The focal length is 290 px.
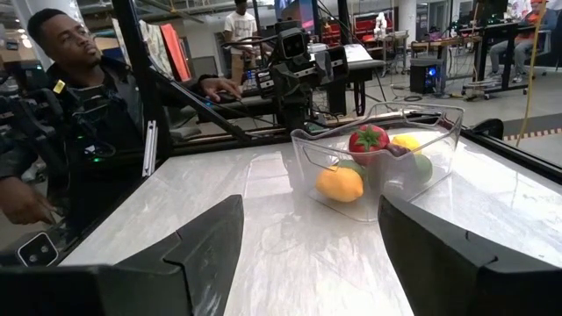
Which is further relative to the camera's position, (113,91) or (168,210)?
(113,91)

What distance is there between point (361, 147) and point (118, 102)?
71.1 cm

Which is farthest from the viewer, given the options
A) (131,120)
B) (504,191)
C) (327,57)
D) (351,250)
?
(131,120)

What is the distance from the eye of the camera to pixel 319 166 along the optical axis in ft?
1.392

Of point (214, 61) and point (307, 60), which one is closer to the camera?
point (307, 60)

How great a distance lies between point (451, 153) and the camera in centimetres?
46.0

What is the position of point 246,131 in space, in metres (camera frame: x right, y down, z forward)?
(-0.106, -0.083, 0.819)

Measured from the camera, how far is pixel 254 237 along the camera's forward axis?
0.384 meters

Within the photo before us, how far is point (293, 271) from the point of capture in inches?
12.60

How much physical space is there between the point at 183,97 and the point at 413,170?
547 mm

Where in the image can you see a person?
[72,46]

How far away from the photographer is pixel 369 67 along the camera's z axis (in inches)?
41.86

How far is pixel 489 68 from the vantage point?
4.554m

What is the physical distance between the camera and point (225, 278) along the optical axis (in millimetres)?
85

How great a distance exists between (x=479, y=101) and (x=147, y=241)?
4.737 meters

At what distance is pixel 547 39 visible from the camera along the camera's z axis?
4561 millimetres

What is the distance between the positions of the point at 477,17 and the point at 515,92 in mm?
1223

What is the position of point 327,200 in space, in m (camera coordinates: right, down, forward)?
(0.068, 0.062, 0.448)
